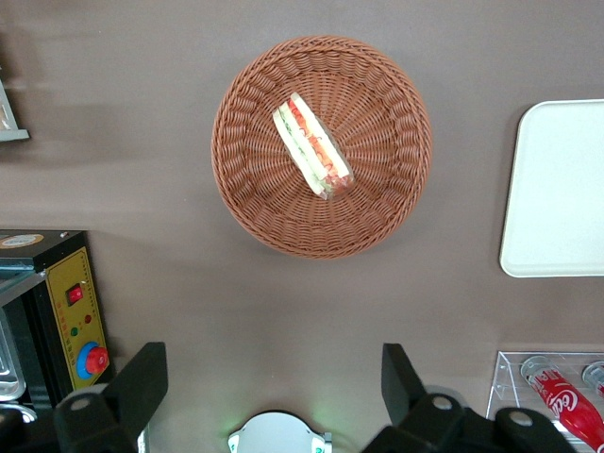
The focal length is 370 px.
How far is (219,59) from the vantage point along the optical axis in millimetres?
504

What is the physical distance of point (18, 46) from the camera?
0.510 m

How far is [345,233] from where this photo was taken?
0.545m

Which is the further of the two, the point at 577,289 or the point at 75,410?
the point at 577,289

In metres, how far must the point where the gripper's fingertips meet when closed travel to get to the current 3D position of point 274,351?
0.519

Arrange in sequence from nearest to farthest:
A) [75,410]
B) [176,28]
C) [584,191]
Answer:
[75,410]
[176,28]
[584,191]

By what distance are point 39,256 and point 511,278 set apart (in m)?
0.706

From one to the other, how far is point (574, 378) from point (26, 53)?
1006 mm

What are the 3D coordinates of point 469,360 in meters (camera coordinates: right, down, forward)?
(0.292, 0.229, 0.643)

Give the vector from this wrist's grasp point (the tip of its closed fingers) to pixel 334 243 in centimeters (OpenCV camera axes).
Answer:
(5.6, -3.5, 37.7)

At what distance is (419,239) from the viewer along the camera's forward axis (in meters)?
0.576

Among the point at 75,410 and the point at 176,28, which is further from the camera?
the point at 176,28

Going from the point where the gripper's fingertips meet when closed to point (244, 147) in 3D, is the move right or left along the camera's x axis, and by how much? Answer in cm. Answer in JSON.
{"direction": "left", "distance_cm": 7.4}

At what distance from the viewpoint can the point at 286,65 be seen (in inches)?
18.41

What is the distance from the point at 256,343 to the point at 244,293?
10.2cm

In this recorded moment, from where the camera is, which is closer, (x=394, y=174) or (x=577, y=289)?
(x=394, y=174)

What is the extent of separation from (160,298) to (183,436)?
311 mm

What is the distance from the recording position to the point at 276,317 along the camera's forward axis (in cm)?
63.1

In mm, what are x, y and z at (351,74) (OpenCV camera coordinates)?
(63, -209, 485)

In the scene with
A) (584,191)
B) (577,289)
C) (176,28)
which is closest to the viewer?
(176,28)

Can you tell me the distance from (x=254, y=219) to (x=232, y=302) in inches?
6.94

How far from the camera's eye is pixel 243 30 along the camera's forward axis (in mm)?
491

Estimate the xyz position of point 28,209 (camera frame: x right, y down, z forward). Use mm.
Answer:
(-445, -35, 587)

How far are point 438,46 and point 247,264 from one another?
0.423 metres

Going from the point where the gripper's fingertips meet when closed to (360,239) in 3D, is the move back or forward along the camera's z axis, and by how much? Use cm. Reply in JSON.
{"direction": "forward", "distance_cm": 36.7}

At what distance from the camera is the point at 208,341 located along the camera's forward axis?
65.3 cm

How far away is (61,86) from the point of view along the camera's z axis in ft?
1.719
